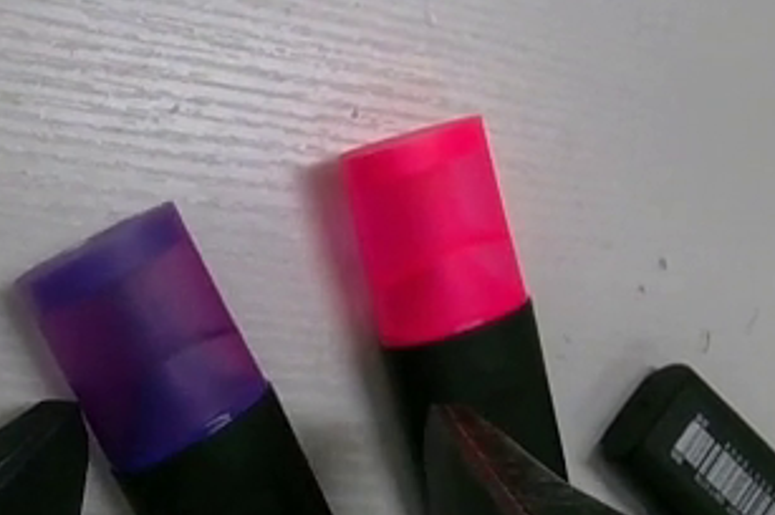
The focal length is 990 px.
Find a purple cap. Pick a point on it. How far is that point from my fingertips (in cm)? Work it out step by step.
Where the fingertips would meet: at (250, 422), depth ≈ 14.9 cm
Purple cap: at (135, 319), depth ≈ 13.9 cm
Forward = object depth − fingertip depth = 13.9 − 14.9 = -1.0 cm
Right of the fingertips ≈ -1.6 cm
Down from the fingertips ≈ -1.6 cm
Total distance = √(forward² + right² + down²) = √((-1.0)² + (-1.6)² + (-1.6)²) = 2.5 cm
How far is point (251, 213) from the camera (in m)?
0.16
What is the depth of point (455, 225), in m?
0.16
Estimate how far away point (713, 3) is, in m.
0.19
